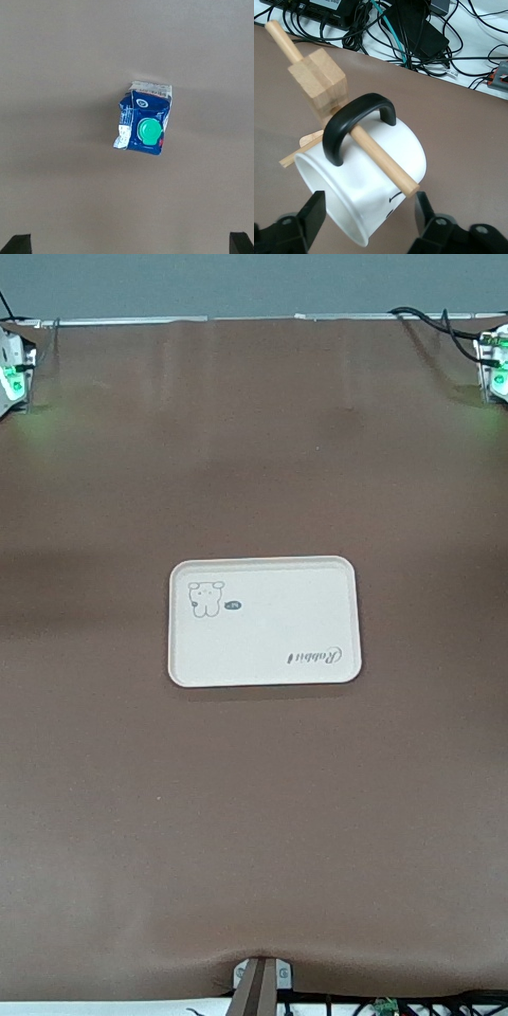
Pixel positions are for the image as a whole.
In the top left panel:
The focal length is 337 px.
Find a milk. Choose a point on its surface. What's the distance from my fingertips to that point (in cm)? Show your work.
Where the fingertips would meet: at (130, 238), depth ≈ 16.4 cm
Milk: at (146, 131), depth ≈ 44.4 cm
Ahead = object depth − fingertip depth = 44.4 − 16.4 = 28.0 cm
Right of the fingertips ≈ 0.3 cm
Down from the fingertips ≈ -4.0 cm
Distance = √(ahead² + right² + down²) = √(28.0² + 0.3² + (-4.0)²) = 28.3 cm
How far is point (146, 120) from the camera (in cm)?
44.5
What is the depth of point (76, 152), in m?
0.669
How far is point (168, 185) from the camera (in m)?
0.678
